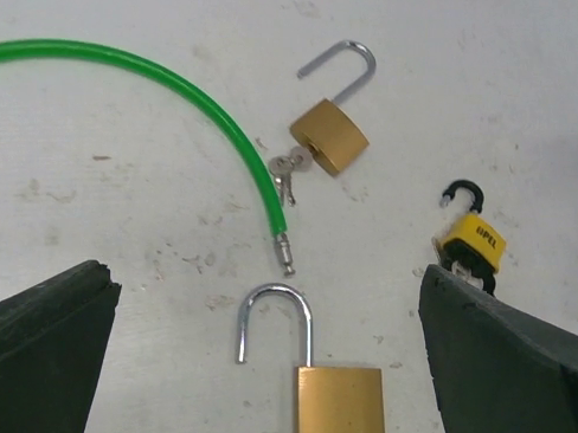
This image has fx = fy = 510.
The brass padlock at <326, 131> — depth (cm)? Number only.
43.4
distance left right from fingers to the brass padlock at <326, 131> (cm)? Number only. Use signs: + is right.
+4.1
